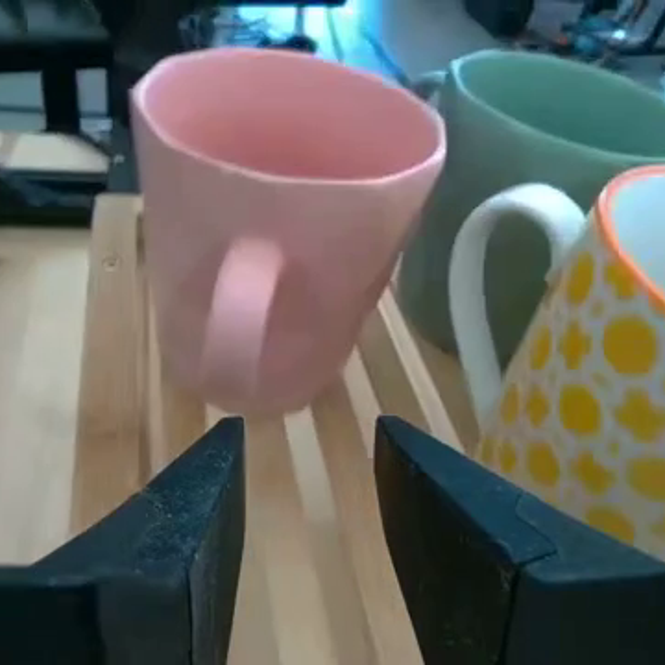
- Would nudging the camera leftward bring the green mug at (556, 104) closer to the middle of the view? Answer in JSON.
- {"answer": "no"}
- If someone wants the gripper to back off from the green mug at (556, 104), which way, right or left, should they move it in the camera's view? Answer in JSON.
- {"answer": "left"}
